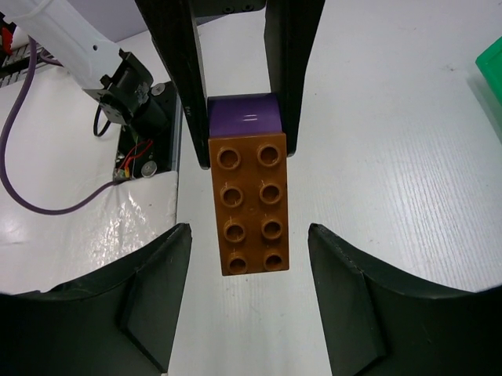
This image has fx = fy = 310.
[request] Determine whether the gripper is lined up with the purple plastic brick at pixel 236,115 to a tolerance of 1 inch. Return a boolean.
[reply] False
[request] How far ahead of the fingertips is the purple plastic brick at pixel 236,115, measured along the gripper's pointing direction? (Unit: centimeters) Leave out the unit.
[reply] 2.9
